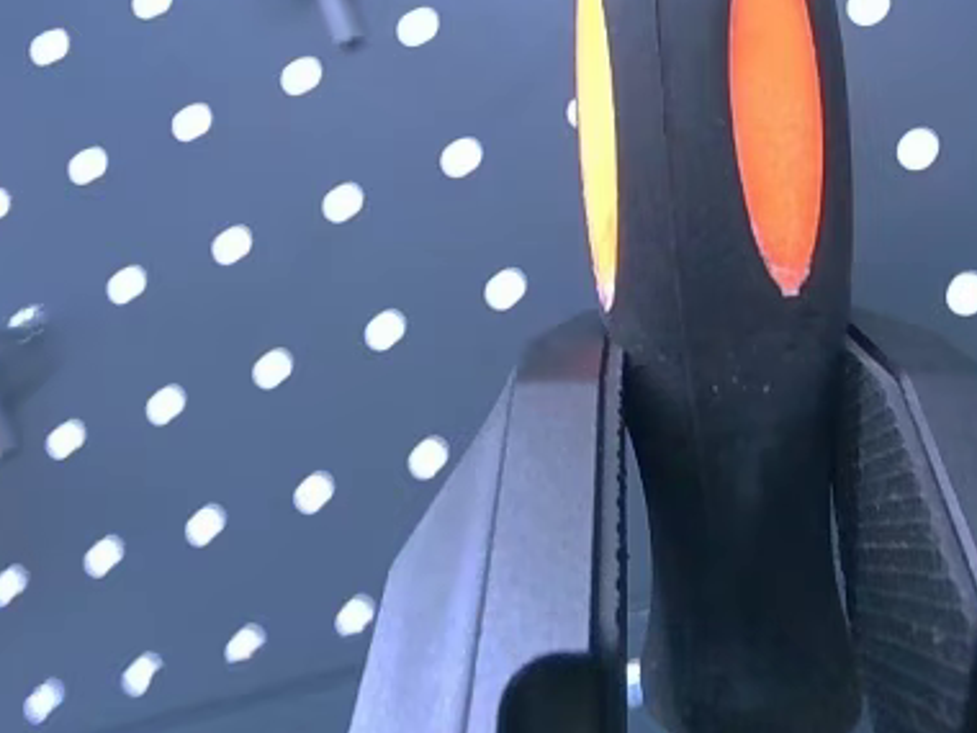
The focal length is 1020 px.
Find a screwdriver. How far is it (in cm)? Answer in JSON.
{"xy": [710, 73], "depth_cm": 8.3}
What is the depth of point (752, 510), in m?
0.09
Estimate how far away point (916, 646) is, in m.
0.07
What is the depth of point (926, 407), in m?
0.07
